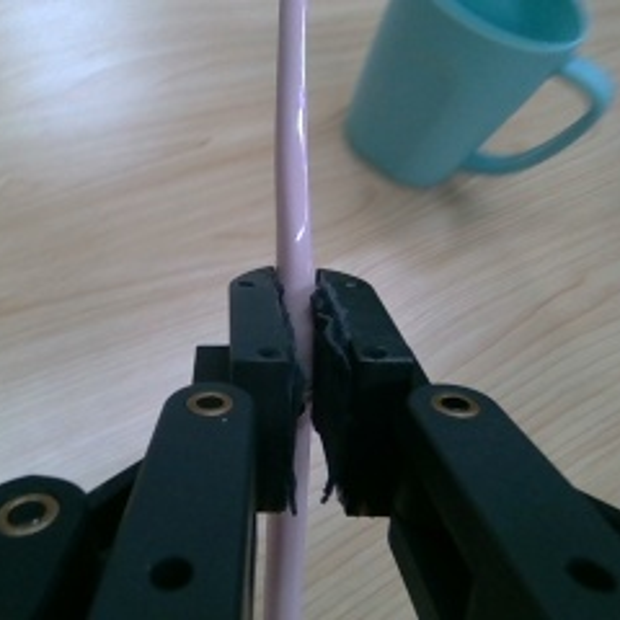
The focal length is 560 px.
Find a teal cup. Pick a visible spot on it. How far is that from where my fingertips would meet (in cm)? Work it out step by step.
Where the fingertips would meet: pixel (288, 347), depth ≈ 11.4 cm
Teal cup: pixel (466, 55), depth ≈ 23.7 cm
Ahead = object depth − fingertip depth = 23.7 − 11.4 = 12.3 cm
Right of the fingertips ≈ 8.6 cm
Down from the fingertips ≈ -11.6 cm
Total distance = √(ahead² + right² + down²) = √(12.3² + 8.6² + (-11.6)²) = 19.0 cm
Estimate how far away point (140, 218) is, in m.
0.27
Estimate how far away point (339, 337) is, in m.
0.09
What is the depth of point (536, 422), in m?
0.26
